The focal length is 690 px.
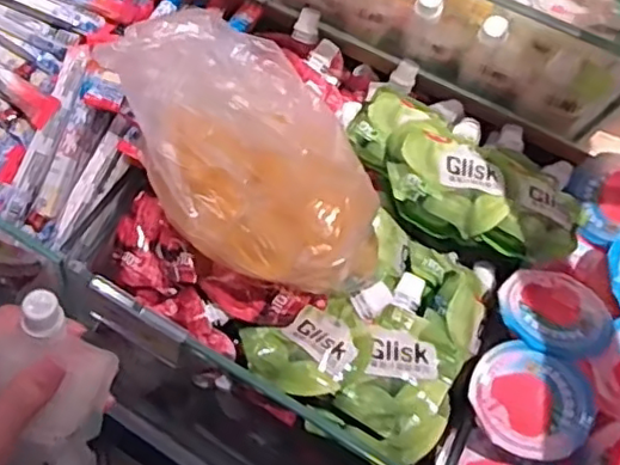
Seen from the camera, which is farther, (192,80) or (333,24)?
(333,24)

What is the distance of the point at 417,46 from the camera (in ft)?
1.984

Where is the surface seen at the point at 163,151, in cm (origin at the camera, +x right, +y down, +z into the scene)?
(-10.1, -5.6, 45.9)

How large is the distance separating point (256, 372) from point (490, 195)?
22.4 cm

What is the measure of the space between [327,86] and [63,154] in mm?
242

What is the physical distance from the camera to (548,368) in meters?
0.523

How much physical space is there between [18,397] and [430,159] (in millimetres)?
352

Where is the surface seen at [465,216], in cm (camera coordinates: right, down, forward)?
(11.2, -1.4, 54.6)

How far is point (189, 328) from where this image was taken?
20.26 inches

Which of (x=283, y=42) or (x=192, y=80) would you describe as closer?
(x=192, y=80)

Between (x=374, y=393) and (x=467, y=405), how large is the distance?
2.65 inches

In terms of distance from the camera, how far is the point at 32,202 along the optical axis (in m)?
0.554

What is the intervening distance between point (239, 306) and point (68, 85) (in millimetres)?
240

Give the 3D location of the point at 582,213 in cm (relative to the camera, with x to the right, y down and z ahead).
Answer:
(21.8, -2.0, 61.6)

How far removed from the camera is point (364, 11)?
0.584 meters

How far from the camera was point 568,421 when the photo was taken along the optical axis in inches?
19.87

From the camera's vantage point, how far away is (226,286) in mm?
518

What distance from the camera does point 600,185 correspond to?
1.995ft

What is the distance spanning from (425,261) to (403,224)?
33 millimetres

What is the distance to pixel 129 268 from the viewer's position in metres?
0.541
